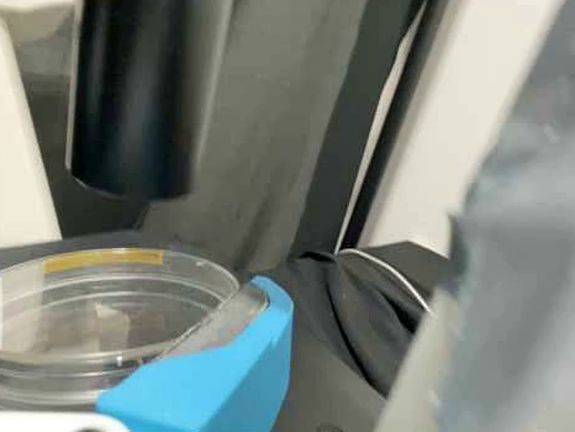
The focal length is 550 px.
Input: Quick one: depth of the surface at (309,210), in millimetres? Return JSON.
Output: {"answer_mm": 989}
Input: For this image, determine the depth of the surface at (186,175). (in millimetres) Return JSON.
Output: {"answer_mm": 173}
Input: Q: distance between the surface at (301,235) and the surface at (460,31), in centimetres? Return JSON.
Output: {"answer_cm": 41.0}
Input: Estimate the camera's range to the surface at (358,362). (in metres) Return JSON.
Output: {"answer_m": 0.556}
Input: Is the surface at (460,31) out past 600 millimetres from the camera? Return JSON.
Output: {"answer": true}
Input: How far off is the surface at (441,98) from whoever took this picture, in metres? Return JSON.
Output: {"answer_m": 0.882}
